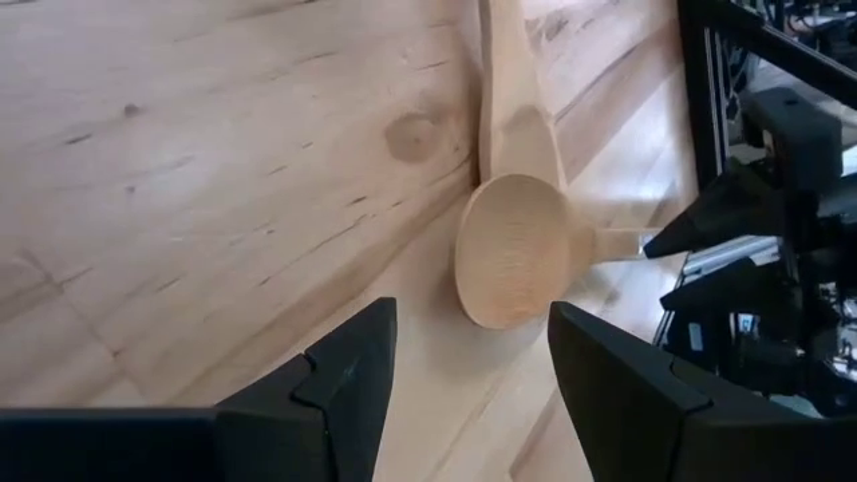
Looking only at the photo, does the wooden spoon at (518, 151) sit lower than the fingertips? no
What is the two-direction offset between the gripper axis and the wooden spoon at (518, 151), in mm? right by 26, up by 30
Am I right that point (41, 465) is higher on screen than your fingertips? no
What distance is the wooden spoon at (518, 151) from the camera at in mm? 182
